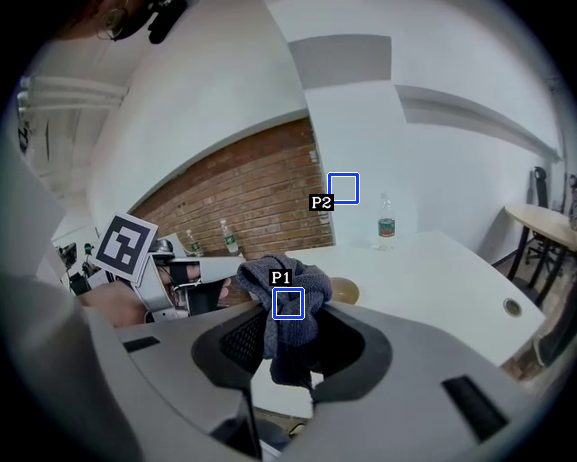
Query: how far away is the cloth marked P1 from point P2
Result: Measured in 3D, the distance from point P2 to the cloth marked P1 is 55.2 cm.
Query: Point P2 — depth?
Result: The range from the camera to point P2 is 53.7 cm.
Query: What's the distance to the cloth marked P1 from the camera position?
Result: The depth of the cloth marked P1 is 8.7 cm.
